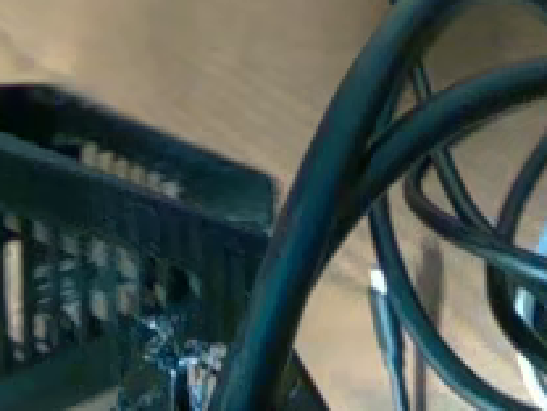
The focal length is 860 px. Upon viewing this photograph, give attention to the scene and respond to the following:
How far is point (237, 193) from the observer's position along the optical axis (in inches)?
9.27

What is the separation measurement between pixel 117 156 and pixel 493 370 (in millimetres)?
130

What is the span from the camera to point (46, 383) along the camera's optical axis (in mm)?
144

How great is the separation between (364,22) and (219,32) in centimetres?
9.8

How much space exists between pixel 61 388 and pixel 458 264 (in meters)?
0.168

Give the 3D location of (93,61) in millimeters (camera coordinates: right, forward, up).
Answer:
(-111, 510, 88)

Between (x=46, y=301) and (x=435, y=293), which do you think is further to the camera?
(x=435, y=293)

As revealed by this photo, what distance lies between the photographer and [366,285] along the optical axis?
0.314m

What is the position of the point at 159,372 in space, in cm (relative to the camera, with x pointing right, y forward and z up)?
(-1.1, 8.5, -1.6)

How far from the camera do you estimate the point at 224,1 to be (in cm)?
40.6

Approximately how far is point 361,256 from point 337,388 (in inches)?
1.88

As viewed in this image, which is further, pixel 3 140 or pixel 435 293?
pixel 435 293

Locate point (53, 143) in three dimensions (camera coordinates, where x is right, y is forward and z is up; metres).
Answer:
(-0.060, 0.228, 0.017)

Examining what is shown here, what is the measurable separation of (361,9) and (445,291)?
114 millimetres

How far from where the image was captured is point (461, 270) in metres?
0.283

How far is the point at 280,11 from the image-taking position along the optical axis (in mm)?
372

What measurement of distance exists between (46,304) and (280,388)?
0.076m

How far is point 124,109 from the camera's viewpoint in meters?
0.467

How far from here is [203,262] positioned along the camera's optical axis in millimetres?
147

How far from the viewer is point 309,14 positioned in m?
0.355
